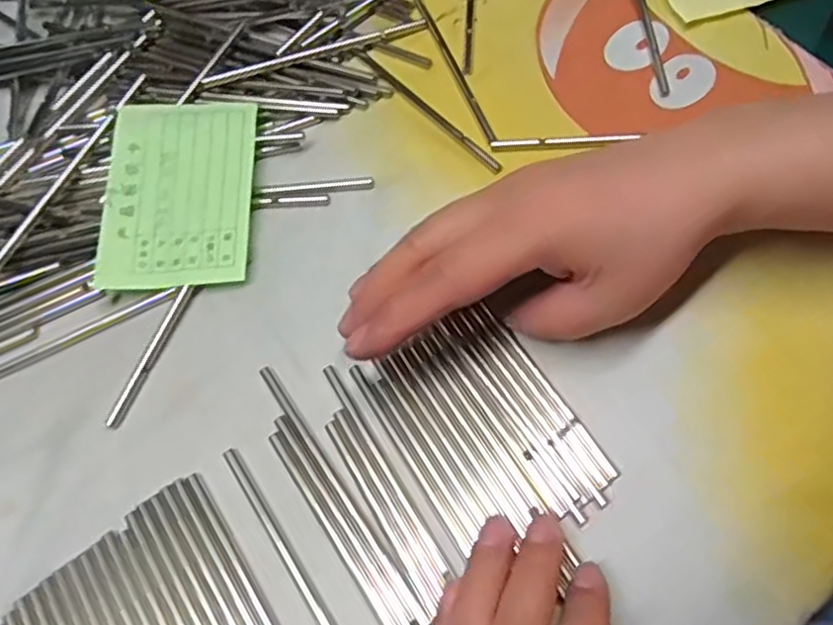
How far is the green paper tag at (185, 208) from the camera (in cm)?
32.3
